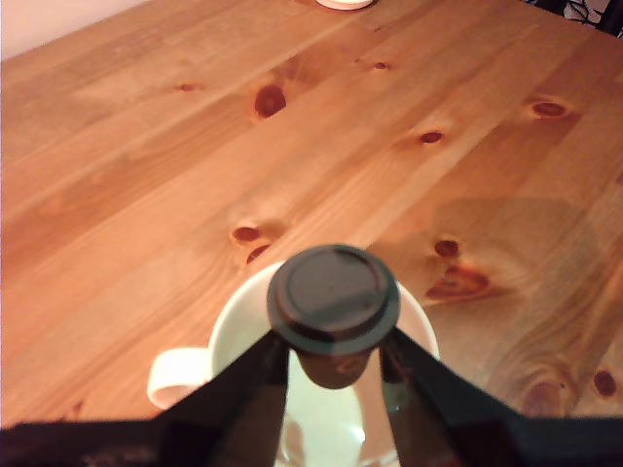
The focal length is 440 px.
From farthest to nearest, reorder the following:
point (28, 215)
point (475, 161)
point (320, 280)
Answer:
1. point (475, 161)
2. point (28, 215)
3. point (320, 280)

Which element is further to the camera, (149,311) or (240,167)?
(240,167)

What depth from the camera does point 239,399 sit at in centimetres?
8.4

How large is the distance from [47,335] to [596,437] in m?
0.251

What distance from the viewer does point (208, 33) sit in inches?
15.51

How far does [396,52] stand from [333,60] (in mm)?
58

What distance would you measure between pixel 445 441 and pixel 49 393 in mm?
212

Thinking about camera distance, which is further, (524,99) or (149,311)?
(524,99)

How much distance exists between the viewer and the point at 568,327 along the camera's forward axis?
24.1 cm

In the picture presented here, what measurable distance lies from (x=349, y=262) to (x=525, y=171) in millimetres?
236

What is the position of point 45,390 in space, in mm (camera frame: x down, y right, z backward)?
(75, -132, -216)

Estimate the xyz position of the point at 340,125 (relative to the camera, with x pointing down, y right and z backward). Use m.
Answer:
(-0.085, 0.019, -0.330)

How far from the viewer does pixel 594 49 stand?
394mm

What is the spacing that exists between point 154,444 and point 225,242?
0.217 m

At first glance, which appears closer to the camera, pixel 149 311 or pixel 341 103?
pixel 149 311

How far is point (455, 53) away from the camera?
1.267ft

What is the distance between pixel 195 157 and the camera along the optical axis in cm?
30.8

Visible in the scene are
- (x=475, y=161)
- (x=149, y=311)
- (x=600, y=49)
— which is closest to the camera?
(x=149, y=311)

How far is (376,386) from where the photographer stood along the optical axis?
8.32 inches

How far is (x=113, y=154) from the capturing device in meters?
0.308

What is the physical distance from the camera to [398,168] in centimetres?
30.6

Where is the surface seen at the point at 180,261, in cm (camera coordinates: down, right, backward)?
(1.4, -7.9, -26.0)

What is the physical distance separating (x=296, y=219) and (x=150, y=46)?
22.6 cm
